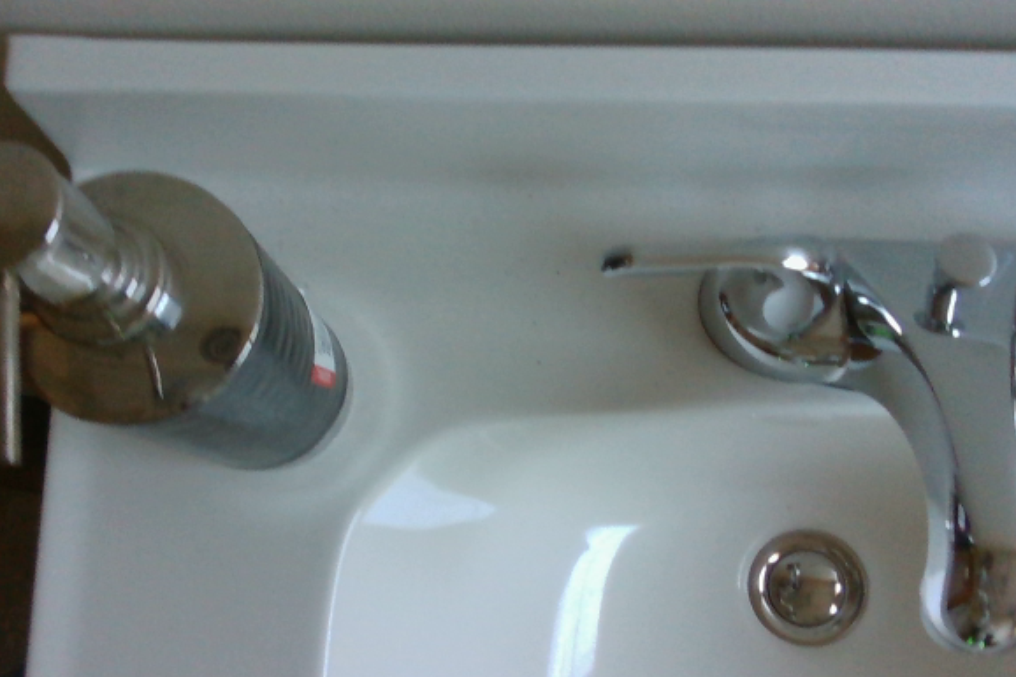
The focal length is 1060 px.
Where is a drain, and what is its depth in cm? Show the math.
Position in the image: (807, 582)
Edges: (749, 588), (865, 588)
Size in the image = 865 - 749 = 116 px
True size ≈ 5.6 cm
Depth = focal length × true size / size in the image = 1060 × 5.6 / 116 = 51.2 cm
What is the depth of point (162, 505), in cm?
38.5
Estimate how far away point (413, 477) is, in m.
0.390
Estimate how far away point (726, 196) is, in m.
0.389
